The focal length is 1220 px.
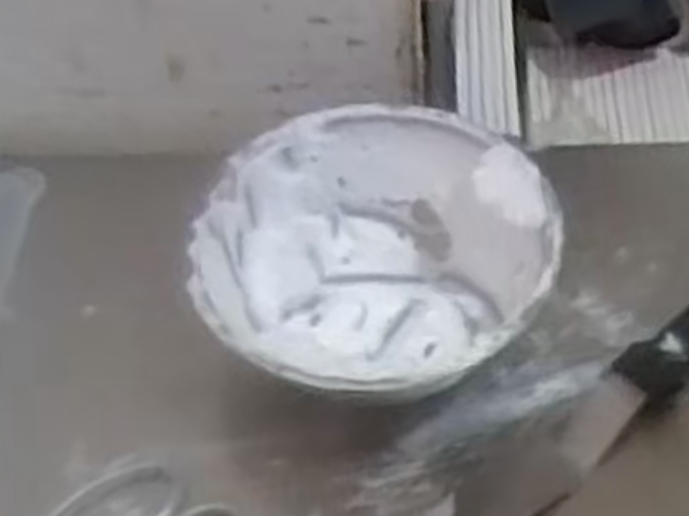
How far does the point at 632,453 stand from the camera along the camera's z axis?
54.4 centimetres

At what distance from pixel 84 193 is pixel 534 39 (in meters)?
0.357

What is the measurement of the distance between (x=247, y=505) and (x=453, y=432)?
0.100 meters

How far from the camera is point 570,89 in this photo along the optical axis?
2.707 ft

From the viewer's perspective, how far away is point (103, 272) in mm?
643

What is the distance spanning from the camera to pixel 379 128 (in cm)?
61.3

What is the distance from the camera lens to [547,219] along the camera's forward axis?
1.807 ft

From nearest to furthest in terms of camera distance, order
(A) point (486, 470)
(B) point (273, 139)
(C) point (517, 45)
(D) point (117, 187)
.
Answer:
1. (A) point (486, 470)
2. (B) point (273, 139)
3. (D) point (117, 187)
4. (C) point (517, 45)

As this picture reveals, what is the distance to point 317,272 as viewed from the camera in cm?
62.0

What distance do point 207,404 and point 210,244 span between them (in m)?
0.076

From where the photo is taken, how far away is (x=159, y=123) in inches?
27.23

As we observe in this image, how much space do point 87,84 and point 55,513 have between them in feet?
0.813

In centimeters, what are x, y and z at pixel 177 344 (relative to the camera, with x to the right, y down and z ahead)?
(-8.4, 4.3, 61.4)

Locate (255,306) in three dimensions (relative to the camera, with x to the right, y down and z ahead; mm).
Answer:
(-43, 24, 591)

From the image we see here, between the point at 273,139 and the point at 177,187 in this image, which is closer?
the point at 273,139

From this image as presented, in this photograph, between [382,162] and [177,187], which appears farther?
[177,187]

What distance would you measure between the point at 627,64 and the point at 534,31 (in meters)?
0.069

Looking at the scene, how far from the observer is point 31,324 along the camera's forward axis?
24.06 inches

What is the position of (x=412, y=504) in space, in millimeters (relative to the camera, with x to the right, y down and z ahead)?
(30, 109, 539)

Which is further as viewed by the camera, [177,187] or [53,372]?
[177,187]

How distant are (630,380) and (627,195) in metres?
0.131

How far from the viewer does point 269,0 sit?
623mm

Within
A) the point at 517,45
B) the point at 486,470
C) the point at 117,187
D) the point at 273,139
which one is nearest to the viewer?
the point at 486,470
